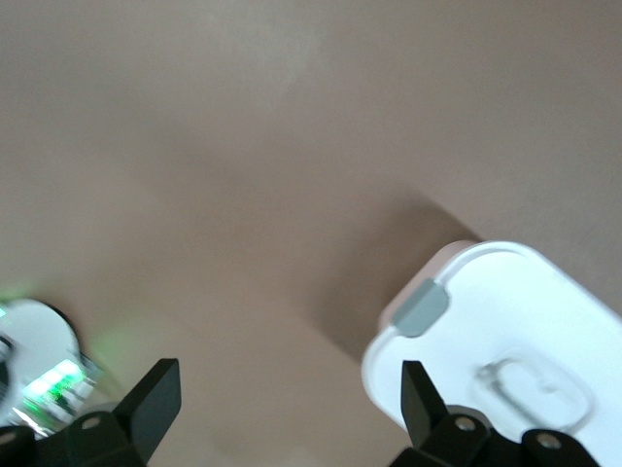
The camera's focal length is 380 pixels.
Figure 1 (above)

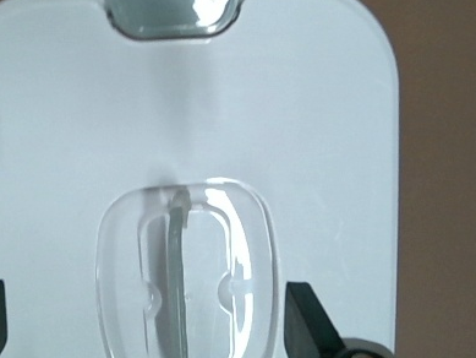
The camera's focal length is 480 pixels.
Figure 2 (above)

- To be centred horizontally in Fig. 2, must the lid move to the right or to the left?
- Right
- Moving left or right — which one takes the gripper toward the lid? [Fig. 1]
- Right
